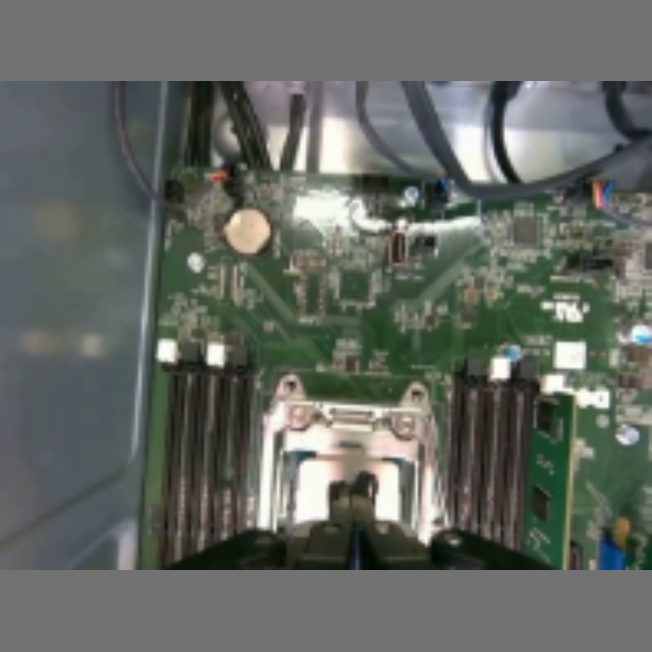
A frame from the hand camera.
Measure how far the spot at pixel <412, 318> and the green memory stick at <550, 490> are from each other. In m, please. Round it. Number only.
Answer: 0.09
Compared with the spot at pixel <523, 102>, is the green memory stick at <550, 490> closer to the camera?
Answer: yes
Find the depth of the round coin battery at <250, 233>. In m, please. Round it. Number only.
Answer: 0.18
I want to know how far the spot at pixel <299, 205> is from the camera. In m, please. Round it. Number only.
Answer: 0.18
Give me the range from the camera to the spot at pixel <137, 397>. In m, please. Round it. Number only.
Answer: 0.17
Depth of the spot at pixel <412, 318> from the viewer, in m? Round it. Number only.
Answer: 0.18
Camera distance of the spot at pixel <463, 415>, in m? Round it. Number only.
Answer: 0.18
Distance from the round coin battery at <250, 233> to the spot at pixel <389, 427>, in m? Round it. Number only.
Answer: 0.10
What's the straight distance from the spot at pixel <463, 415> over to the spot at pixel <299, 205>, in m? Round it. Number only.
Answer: 0.12
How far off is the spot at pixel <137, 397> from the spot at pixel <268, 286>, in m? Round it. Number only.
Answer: 0.08
